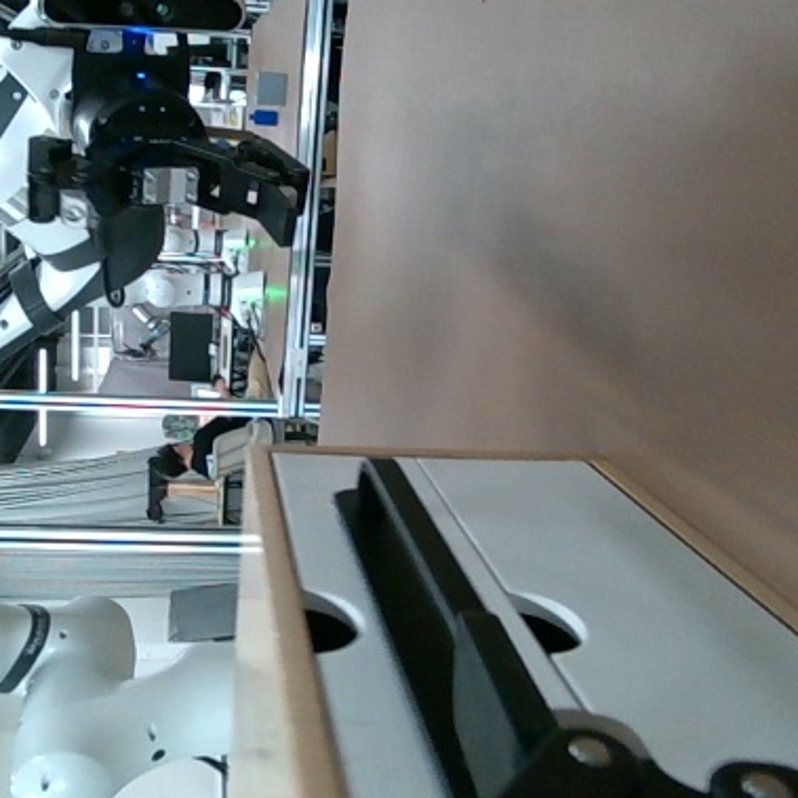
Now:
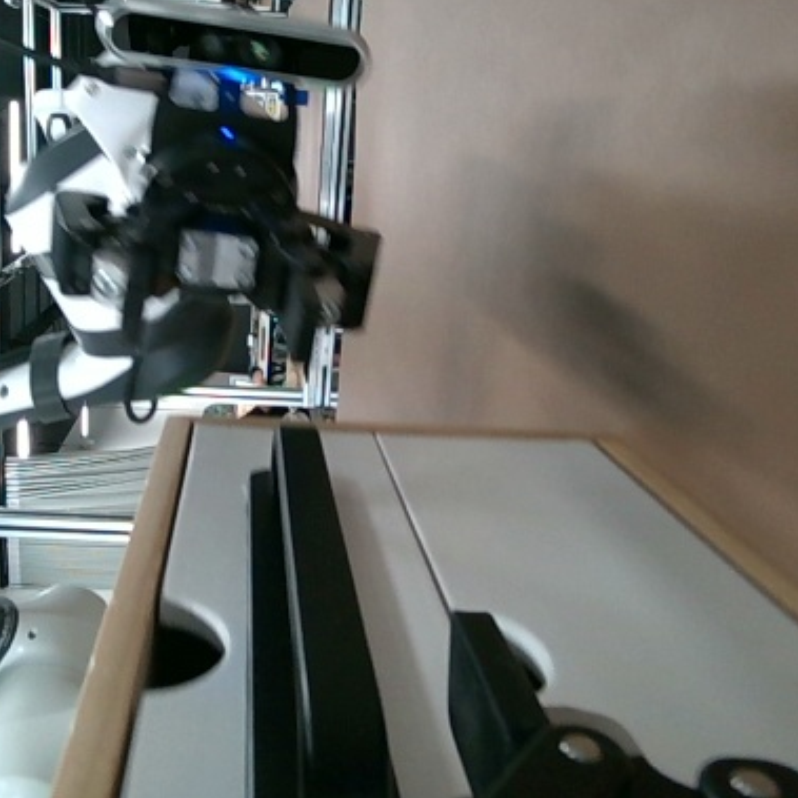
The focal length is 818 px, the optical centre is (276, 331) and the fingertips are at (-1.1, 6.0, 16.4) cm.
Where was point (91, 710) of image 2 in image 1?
[283, 660]
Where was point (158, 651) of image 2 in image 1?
[310, 627]
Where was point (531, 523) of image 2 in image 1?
[554, 530]
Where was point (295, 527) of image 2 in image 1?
[411, 531]
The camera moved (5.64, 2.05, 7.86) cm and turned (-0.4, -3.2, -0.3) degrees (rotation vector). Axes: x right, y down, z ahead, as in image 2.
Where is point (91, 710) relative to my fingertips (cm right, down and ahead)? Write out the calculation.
Same point in image 1: (283, 660)
Lens distortion: small
Without the rotation = (283, 660) rotated by (0.4, 3.2, 0.3) degrees = (327, 654)
Parallax in x = 327 - 91 = 236 px
Pixels from centre = 327 - 276 = 51 px
Depth = (focal length × move right - pixels from centre × move ahead) / parallax = (818 × 5.64 - 51 × 7.86) / 236 = (4613.52 - 400.86) / 236 = 4212.66 / 236 = 17.9 cm
Right of the camera = (x - centre x) × depth / focal length = (91 - 276) × 17.9 / 818 = -4.0 cm
Down from the camera = (y - centre y) × depth / focal length = (710 - 331) × 17.9 / 818 = 8.3 cm
Offset = (right, down, depth) - fingertips = (-4.0, 8.3, 17.9) - (-1.1, 6.0, 16.4) = (-2.9, 2.3, 1.5) cm
Between the fingers? no
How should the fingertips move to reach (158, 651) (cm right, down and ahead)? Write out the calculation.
Same point in image 1: (310, 627)
Lens distortion: small
Without the rotation = (310, 627) rotated by (0.4, 3.2, 0.3) degrees = (354, 622)
Parallax in x = 354 - 158 = 196 px
Pixels from centre = 354 - 276 = 78 px
Depth = (focal length × move right - pixels from centre × move ahead) / parallax = (818 × 5.64 - 78 × 7.86) / 196 = (4613.52 - 613.08) / 196 = 4000.44 / 196 = 20.4 cm
Right of the camera = (x - centre x) × depth / focal length = (158 - 276) × 20.4 / 818 = -2.9 cm
Down from the camera = (y - centre y) × depth / focal length = (651 - 331) × 20.4 / 818 = 8.0 cm
Offset = (right, down, depth) - fingertips = (-2.9, 8.0, 20.4) - (-1.1, 6.0, 16.4) = (-1.8, 2.0, 4.0) cm
Between the fingers? no
